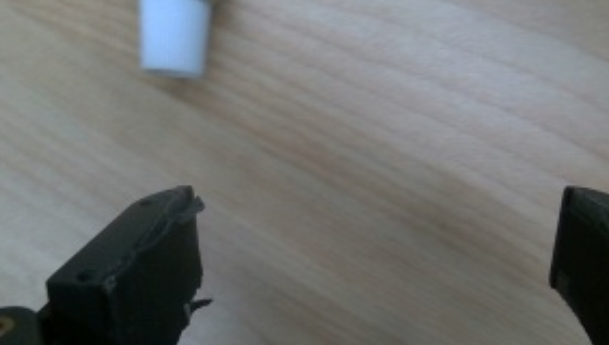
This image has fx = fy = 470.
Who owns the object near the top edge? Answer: I can't tell who owns it from the photo.
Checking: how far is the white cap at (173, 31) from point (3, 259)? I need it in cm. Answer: 7.6cm.
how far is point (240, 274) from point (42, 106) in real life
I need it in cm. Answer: 6.4cm.
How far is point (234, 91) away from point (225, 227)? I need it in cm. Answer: 3.5cm.
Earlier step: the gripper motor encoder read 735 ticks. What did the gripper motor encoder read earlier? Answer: 735 ticks
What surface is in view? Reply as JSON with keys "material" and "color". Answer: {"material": "wood or wood-look", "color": "light brown"}
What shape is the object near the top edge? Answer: Roughly cylindrical
